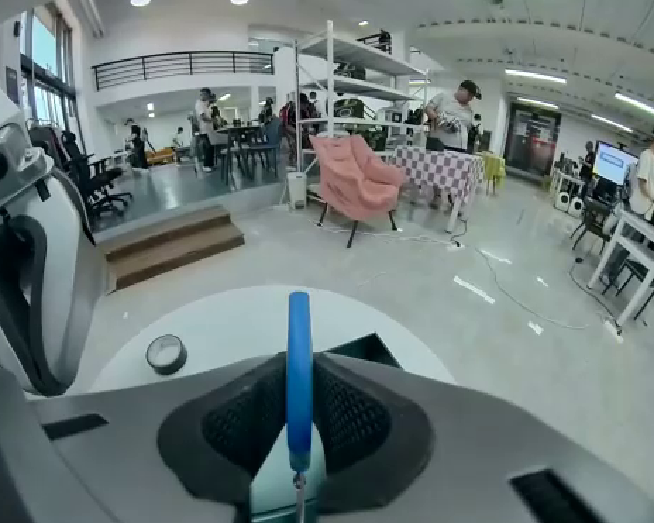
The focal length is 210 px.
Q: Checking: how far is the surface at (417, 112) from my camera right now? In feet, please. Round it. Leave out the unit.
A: 10
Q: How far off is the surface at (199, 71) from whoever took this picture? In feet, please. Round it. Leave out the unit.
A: 16
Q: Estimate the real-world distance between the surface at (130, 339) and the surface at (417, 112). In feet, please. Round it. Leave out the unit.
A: 14
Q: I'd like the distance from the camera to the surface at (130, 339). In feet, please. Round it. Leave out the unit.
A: 3
